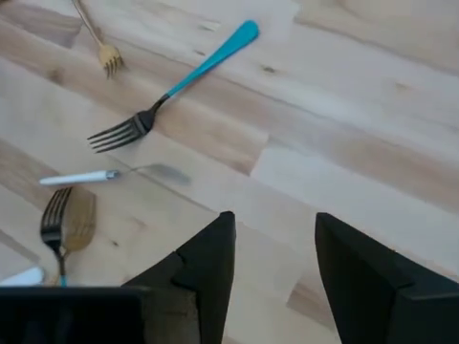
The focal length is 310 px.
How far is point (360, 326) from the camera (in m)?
0.073
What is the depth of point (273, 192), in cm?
28.7
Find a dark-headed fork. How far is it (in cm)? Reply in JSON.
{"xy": [53, 219], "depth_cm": 31.3}
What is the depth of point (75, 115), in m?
0.350
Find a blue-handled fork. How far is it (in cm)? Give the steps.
Location: (120, 135)
Edges: (96, 151), (258, 31)
Span in pixels = sqrt((258 - 96)^2 + (151 - 31)^2) = 202 px
True span ≈ 21.3 cm
Distance = focal length * true span / span in pixels = 310 * 21.3 / 202 = 32.7 cm
